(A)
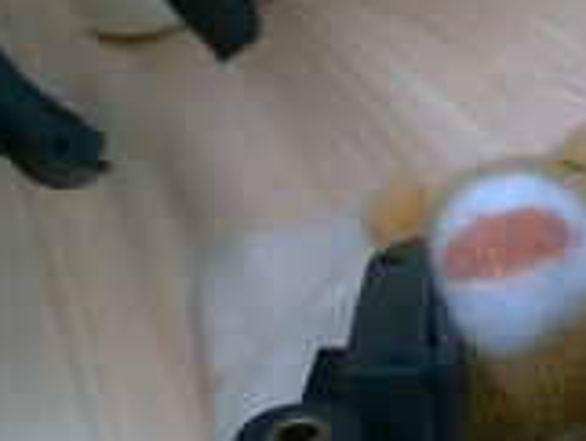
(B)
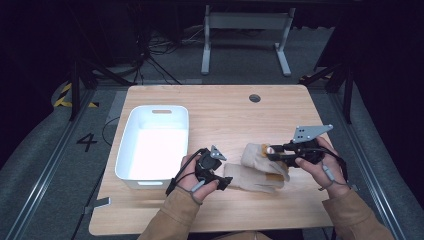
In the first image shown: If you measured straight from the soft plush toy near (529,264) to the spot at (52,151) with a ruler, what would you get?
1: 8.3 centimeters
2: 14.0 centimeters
2
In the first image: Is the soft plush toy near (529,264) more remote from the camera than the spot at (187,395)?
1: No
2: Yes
1
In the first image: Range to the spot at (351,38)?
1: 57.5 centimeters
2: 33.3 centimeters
2
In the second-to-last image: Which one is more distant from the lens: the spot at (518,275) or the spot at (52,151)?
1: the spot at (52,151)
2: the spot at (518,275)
1
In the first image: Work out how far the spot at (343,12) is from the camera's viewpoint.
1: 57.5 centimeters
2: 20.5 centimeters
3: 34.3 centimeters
3
